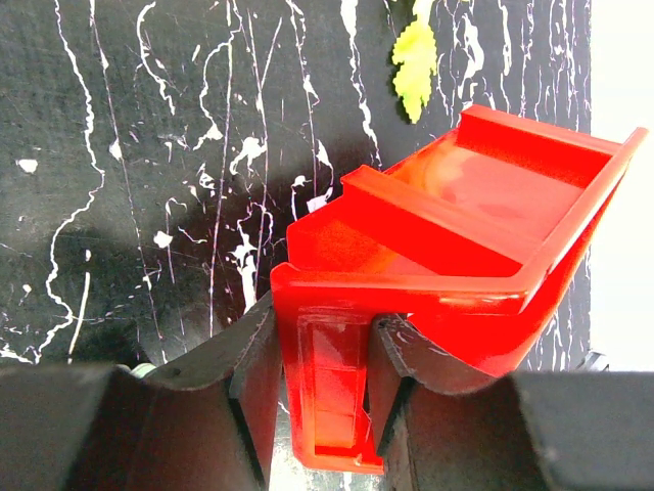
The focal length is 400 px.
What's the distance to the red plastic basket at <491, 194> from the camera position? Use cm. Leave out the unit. 15.9
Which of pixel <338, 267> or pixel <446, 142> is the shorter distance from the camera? pixel <338, 267>
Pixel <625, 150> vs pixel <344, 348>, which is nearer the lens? pixel <344, 348>
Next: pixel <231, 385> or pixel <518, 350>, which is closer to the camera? pixel <231, 385>
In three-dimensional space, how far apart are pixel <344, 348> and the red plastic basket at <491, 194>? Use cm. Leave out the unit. 8.7
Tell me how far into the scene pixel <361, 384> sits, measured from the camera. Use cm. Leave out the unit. 13.8
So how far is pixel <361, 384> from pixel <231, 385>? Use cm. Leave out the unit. 7.8
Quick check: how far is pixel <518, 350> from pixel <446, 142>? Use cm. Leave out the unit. 11.9
